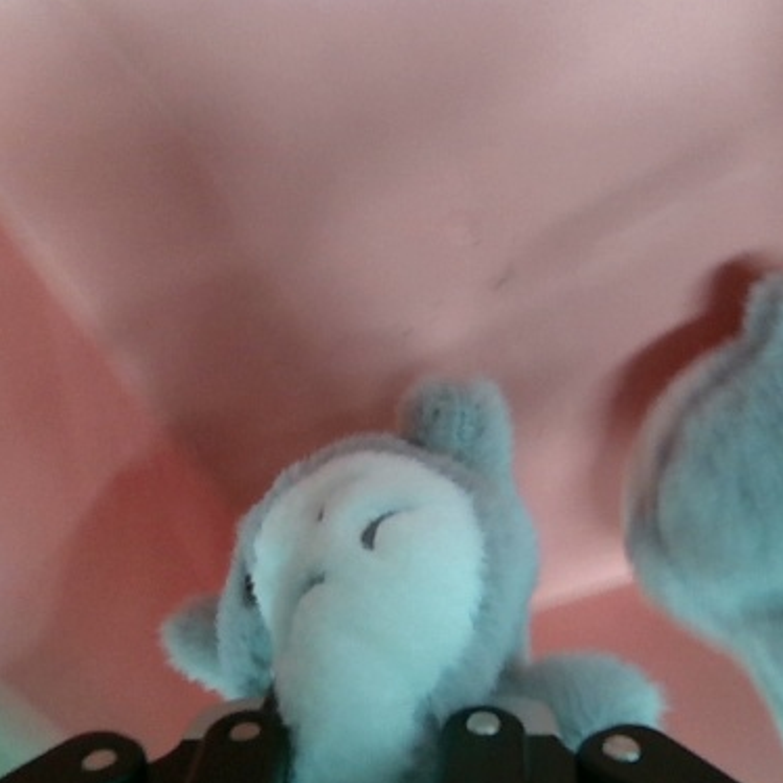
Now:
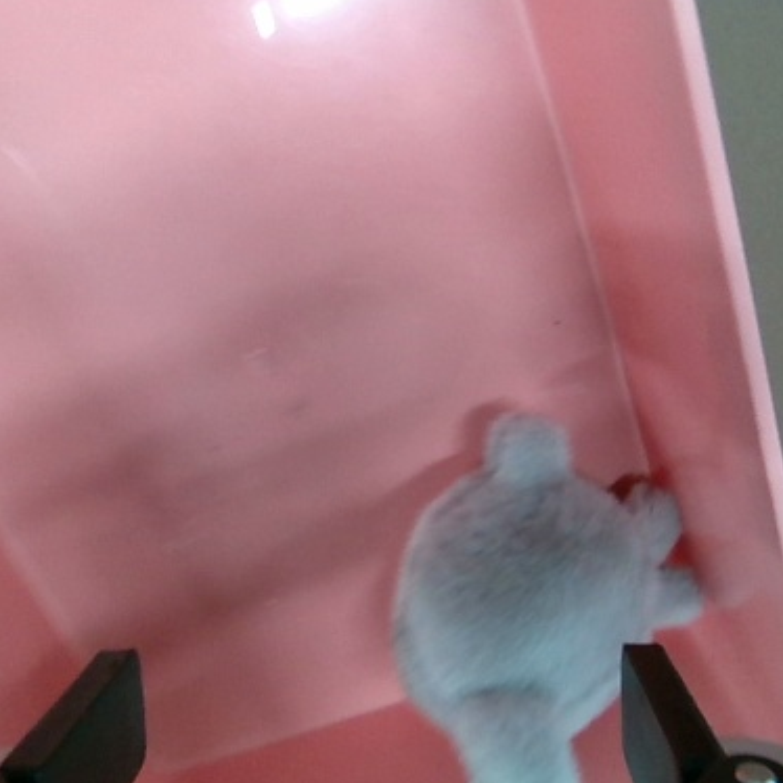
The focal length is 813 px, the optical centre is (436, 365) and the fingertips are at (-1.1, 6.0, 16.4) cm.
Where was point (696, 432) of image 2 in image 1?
out of view
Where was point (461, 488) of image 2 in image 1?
[720, 366]
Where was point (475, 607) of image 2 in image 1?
[768, 512]
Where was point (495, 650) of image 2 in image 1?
out of view
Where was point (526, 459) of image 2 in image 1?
out of view
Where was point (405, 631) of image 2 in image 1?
[658, 532]
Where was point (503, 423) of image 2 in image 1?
[770, 287]
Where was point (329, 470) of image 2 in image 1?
[540, 347]
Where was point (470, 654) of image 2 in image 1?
[762, 564]
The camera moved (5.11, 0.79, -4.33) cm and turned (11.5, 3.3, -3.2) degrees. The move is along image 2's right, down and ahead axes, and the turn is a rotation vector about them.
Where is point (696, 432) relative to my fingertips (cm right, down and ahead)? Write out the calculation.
Same point in image 1: out of view, so can't triangulate
Depth ≈ 21.5 cm
Right of the camera = (x − centre x) × depth ÷ focal length = (696 − 436) × 21.5 ÷ 813 = 6.9 cm
Down from the camera = (y − centre y) × depth ÷ focal length = (432 − 365) × 21.5 ÷ 813 = 1.8 cm
Offset = (right, down, depth) − fingertips = (6.9, 1.8, 21.5) − (-1.1, 6.0, 16.4) = (8.0, -4.2, 5.1) cm
Would closing now pinch that exact spot? no
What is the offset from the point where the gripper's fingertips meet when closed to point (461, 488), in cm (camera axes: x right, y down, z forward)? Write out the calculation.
Same point in image 1: (720, 366)
Lens distortion: small
With the camera's turn undone = (720, 366) rotated by (-11.5, -3.3, 3.2) degrees = (669, 545)
Parallax in x = 669 − 461 = 208 px
Pixels from centre = 669 − 436 = 233 px
Depth = (focal length × move right − pixels from centre × move ahead) ÷ parallax = (813 × 5.11 − 233 × (-4.33)) ÷ 208 = (4154.43 − (-1008.89)) ÷ 208 = 5163.32 ÷ 208 = 24.8 cm
Right of the camera = (x − centre x) × depth ÷ focal length = (461 − 436) × 24.8 ÷ 813 = 0.8 cm
Down from the camera = (y − centre y) × depth ÷ focal length = (488 − 365) × 24.8 ÷ 813 = 3.8 cm
Offset = (right, down, depth) − fingertips = (0.8, 3.8, 24.8) − (-1.1, 6.0, 16.4) = (1.9, -2.2, 8.4) cm
Would closing now pinch that exact spot? no
